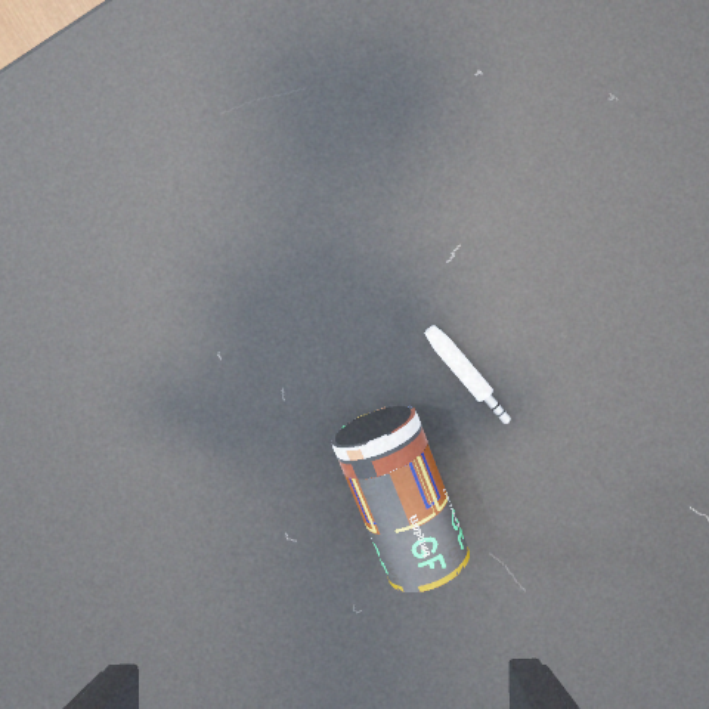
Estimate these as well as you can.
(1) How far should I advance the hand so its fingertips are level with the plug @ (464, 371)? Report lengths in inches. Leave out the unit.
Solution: 4.5
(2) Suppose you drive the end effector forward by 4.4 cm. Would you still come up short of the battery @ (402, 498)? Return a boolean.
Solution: true
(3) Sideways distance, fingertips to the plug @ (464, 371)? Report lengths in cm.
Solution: 4.5 to the right
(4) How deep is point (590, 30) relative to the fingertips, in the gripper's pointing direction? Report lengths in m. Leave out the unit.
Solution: 0.088
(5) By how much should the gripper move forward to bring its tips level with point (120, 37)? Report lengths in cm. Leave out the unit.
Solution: 9.1
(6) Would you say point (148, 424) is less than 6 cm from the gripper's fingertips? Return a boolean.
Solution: false
